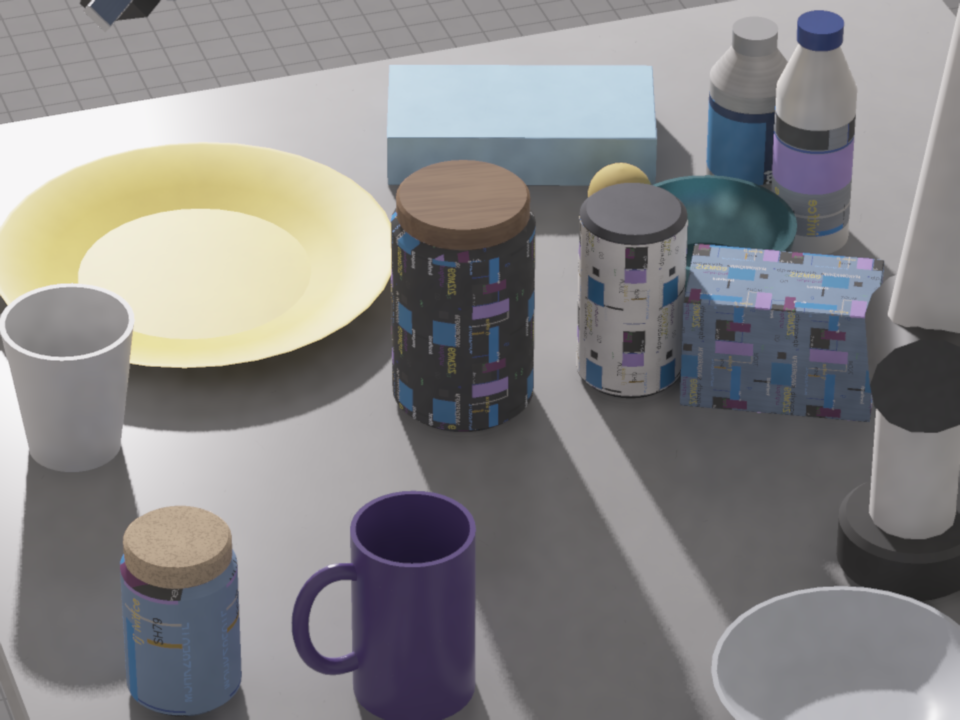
> Tell me which of the mug at pixel (404, 607) and the bottle at pixel (816, 134) is more distant from the lens.
bottle
> Give me the depth of the can at pixel (631, 289). Answer in feet.
8.6
> How far do you reckon the can at pixel (631, 289) is from the mug at pixel (404, 607)? Answer in feet.
1.1
> Depth estimate for pixel (937, 44), please. Answer in feet.
9.9
> Give the depth of pixel (2, 466) relative to the camera. Answer in feet.
8.6
